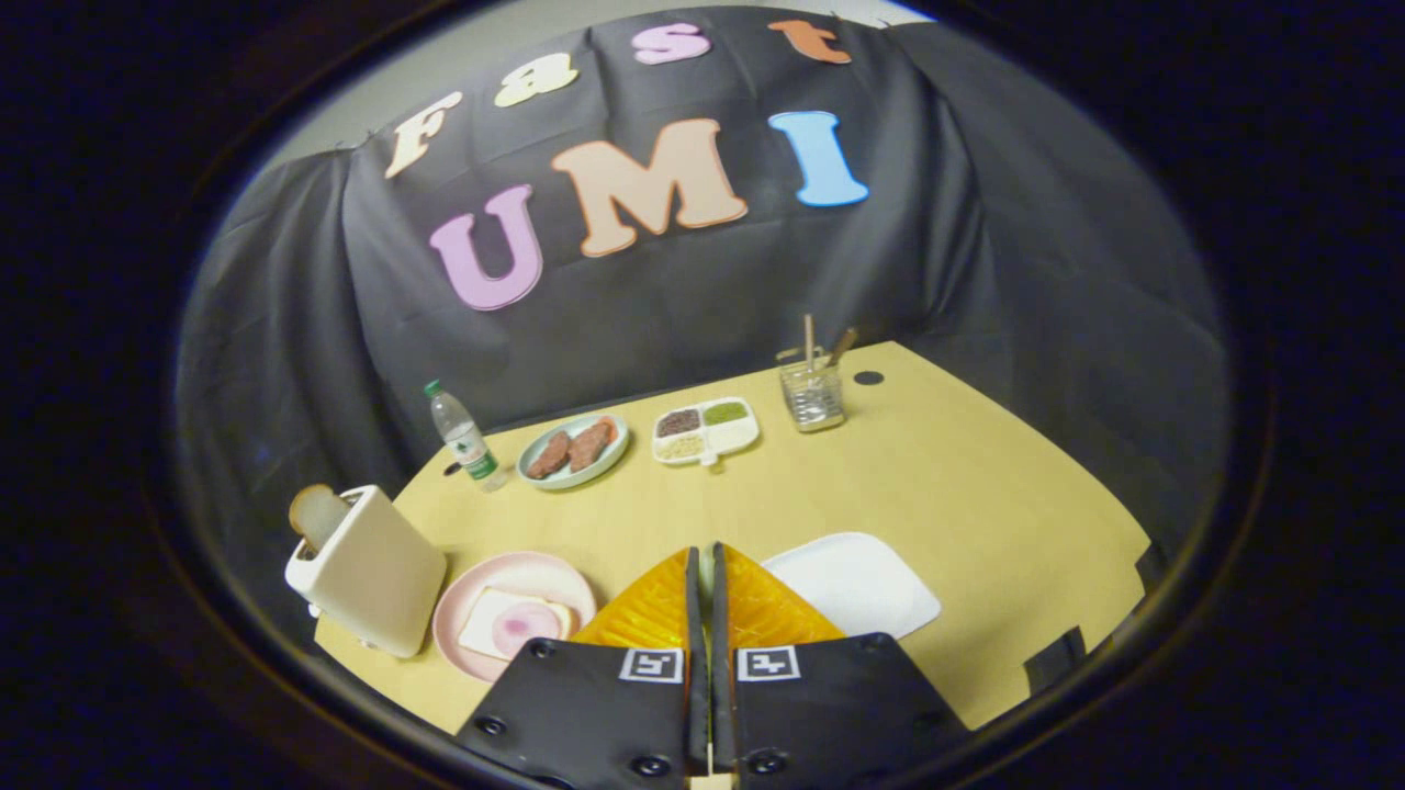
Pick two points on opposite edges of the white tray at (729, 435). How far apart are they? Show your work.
Actual size: about 16.6 cm
Edge pixels: (652, 448), (755, 420)
Apparent size = sqrt((755 - 652)^2 + (448 - 420)^2) = 107 px
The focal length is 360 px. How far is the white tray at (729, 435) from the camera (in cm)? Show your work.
Depth = focal length * actual size / apparent size = 360 * 16.6 / 107 = 55.9 cm
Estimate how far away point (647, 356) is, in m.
0.832
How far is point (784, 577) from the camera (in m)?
0.281
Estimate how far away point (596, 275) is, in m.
0.731
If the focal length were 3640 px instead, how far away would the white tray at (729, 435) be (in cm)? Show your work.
Depth = focal length * actual size / apparent size = 3640 * 16.6 / 107 = 564.7 cm
